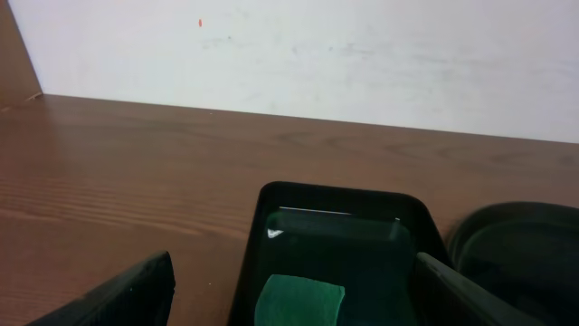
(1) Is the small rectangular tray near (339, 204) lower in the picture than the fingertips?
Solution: No.
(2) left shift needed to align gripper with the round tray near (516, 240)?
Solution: No.
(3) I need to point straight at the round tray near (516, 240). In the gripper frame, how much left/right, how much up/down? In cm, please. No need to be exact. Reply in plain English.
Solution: Aligning the claw with the round tray near (516, 240) in gripper coordinates takes 26 cm right and 16 cm down.
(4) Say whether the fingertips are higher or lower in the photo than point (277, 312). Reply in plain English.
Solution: In the photo, the fingertips appear higher than point (277, 312).
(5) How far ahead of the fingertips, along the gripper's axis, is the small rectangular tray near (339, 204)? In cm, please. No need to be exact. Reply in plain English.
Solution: The remaining forward travel before the fingers are even with the small rectangular tray near (339, 204) is 23 cm.
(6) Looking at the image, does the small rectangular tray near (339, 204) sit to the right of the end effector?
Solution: Yes.
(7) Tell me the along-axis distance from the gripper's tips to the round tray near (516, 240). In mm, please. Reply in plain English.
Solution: Ignoring sideways offset, the round tray near (516, 240) is ahead of the fingertips along the tool axis by 196 mm.
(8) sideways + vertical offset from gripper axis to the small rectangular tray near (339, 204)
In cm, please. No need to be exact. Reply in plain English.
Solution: The sideways and vertical offset from the gripper's axis to the small rectangular tray near (339, 204) is 6 cm right and 13 cm down.
